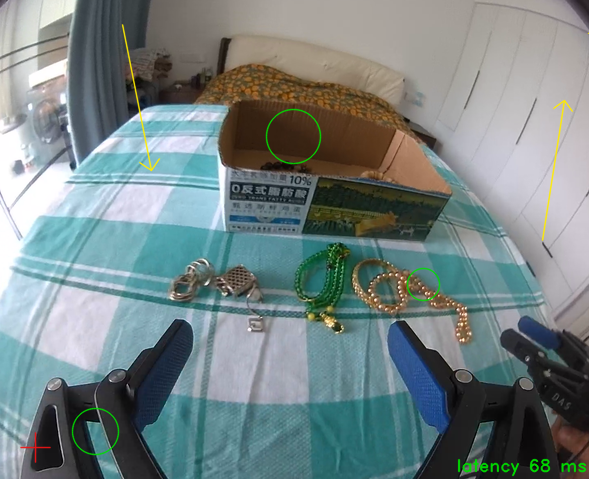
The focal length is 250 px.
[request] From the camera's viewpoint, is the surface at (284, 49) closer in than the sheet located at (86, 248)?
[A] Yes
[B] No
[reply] [B] No
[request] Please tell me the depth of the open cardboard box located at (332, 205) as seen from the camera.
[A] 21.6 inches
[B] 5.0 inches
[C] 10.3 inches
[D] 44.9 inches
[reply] [C] 10.3 inches
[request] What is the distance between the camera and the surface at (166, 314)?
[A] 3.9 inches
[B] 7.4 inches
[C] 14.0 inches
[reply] [B] 7.4 inches
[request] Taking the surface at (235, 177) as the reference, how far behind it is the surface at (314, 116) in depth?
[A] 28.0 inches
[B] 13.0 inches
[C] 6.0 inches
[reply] [C] 6.0 inches
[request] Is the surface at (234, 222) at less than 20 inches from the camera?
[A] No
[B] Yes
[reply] [B] Yes
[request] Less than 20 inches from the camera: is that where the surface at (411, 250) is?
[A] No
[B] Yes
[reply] [B] Yes
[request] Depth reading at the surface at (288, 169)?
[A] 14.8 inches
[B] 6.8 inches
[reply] [A] 14.8 inches
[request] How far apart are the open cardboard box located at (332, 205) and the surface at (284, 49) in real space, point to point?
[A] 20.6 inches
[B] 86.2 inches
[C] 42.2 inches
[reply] [B] 86.2 inches
